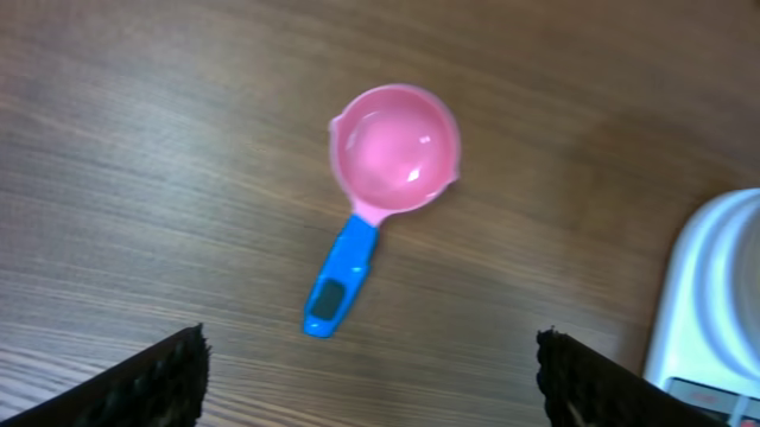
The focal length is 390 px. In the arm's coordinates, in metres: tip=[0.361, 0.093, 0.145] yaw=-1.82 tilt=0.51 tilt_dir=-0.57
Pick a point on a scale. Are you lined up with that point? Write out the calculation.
Scale: pixel (703, 359)
Spot straight below the gripper: (338, 276)
Offset right in the image ≈ 0.265 m
Offset up in the image ≈ -0.066 m
Image right, in the arm's axes = (cos(yaw), sin(yaw)) = (cos(-1.82), sin(-1.82)) = (-0.247, -0.969)
Image up, in the arm's axes = (-sin(yaw), cos(yaw)) = (0.969, -0.247)
Move = offset right × image right + offset up × image up = 0.265 × (-0.247, -0.969) + (-0.066) × (0.969, -0.247) = (-0.129, -0.240) m
Target = tip + move = (0.361, 0.093) + (-0.129, -0.240) = (0.232, -0.147) m
Distance to move = √((-0.129)² + (-0.240)²) = 0.272 m
Lined up (within 0.02 m)? 0.272 ≥ 0.02, so no
